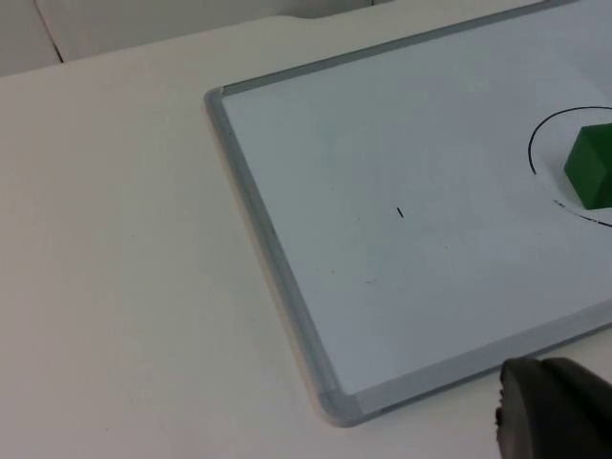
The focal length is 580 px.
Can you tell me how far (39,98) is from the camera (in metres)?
0.653

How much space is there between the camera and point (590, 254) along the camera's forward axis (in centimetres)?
46.9

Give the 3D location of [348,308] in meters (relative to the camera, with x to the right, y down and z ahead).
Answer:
(0.030, 0.053, 0.452)

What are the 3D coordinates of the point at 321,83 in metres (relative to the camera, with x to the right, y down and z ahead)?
(0.013, -0.169, 0.636)

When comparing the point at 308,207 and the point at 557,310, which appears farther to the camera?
the point at 308,207

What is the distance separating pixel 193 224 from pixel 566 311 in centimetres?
31.2

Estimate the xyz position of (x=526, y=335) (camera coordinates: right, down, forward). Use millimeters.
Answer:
(157, 69, 429)

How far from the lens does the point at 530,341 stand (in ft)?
1.396

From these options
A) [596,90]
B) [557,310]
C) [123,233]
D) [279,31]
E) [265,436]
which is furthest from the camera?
[279,31]

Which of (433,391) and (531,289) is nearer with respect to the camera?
(433,391)

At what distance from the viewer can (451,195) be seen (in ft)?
1.702

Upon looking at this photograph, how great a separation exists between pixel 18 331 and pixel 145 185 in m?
0.172

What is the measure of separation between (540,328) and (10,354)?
39.5 cm

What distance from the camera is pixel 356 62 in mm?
655

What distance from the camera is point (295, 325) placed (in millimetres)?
445

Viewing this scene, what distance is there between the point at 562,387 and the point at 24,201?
548 mm

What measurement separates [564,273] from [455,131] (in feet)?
0.597

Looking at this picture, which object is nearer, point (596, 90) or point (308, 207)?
point (308, 207)

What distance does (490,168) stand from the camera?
1.758ft

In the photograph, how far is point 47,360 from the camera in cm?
44.0

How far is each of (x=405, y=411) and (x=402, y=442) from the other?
0.021m

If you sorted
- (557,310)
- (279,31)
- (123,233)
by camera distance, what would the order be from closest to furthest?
(557,310), (123,233), (279,31)

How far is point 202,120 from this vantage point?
613mm
